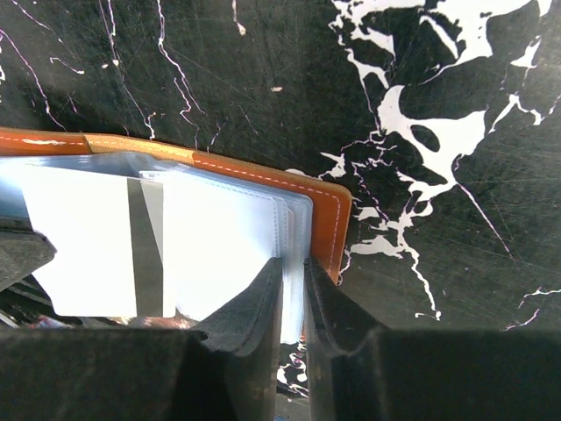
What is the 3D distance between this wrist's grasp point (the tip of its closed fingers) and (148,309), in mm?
85

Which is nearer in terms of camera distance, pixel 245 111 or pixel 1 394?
pixel 1 394

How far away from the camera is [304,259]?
0.144 metres

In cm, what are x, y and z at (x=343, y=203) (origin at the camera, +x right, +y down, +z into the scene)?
(2.1, -0.2, 12.4)

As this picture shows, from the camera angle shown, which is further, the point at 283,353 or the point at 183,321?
the point at 283,353

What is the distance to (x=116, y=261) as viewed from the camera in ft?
0.562

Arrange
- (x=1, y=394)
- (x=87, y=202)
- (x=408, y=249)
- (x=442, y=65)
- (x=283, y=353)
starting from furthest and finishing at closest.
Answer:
(x=283, y=353) > (x=87, y=202) > (x=408, y=249) > (x=442, y=65) > (x=1, y=394)

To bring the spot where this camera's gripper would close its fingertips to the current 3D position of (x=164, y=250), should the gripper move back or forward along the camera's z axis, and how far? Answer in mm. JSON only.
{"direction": "forward", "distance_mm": 21}

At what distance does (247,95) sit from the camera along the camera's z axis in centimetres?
11.2

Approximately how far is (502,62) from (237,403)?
0.086 m

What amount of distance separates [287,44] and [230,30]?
0.053ft

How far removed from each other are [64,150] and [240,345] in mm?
118

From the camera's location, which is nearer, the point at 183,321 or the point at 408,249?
the point at 408,249

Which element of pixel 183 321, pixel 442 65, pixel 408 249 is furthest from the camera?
pixel 183 321

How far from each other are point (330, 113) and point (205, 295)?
11.5 centimetres

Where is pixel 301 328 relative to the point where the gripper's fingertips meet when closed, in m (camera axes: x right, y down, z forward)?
(0.005, 0.035, 0.031)

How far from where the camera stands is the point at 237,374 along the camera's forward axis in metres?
0.048

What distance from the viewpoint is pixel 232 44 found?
103 millimetres

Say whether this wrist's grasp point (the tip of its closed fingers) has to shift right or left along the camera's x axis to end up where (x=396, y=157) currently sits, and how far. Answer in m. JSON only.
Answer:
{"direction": "right", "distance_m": 0.029}

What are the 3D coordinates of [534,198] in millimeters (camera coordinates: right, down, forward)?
(70, -3, 101)

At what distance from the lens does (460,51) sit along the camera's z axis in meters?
0.083

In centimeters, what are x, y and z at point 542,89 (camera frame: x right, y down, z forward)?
(5.8, -2.7, 8.2)

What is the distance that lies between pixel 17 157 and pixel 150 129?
0.054 metres

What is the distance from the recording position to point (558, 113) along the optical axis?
0.084m

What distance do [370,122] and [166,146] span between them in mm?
73

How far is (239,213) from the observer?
0.452ft

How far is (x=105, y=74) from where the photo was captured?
0.417 feet
